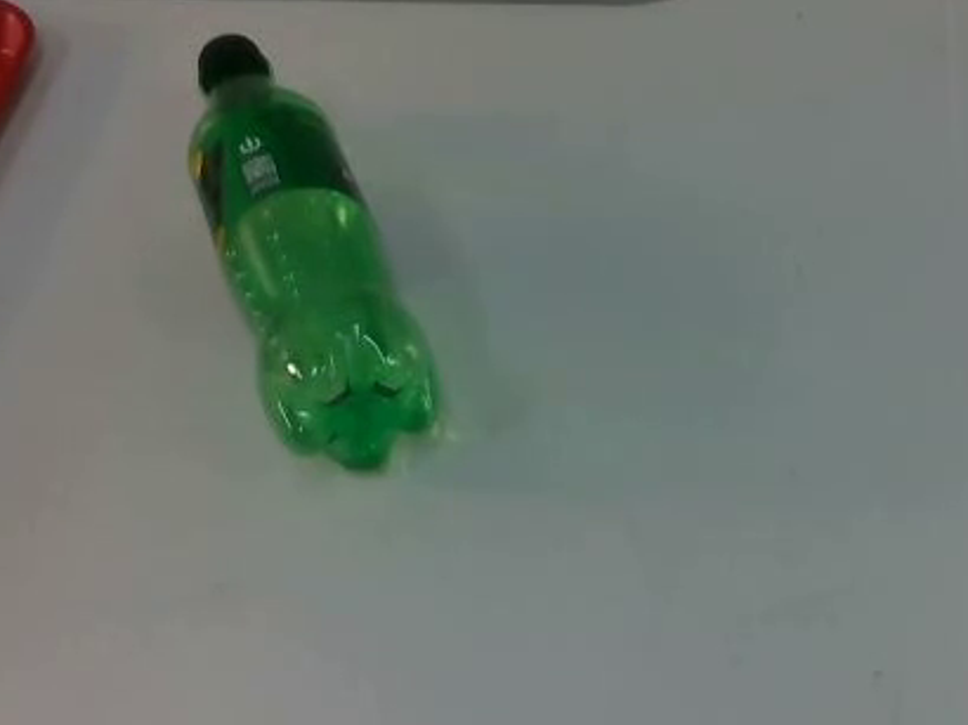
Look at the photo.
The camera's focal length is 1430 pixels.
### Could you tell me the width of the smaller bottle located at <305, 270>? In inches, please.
approx. 2.3in

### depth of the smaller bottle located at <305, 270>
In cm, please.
approx. 52.1cm

